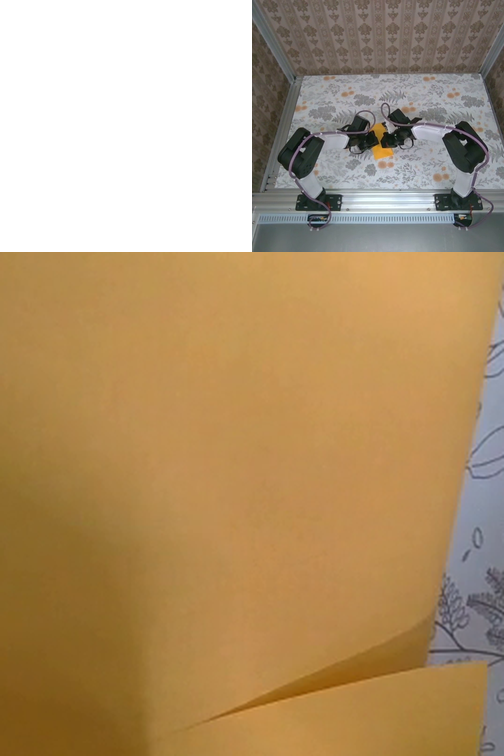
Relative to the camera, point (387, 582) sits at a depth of 11.6 cm.
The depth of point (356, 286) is 9.4 cm.
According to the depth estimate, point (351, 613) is 11.2 cm from the camera.
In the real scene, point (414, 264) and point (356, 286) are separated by 1.2 cm, point to point.
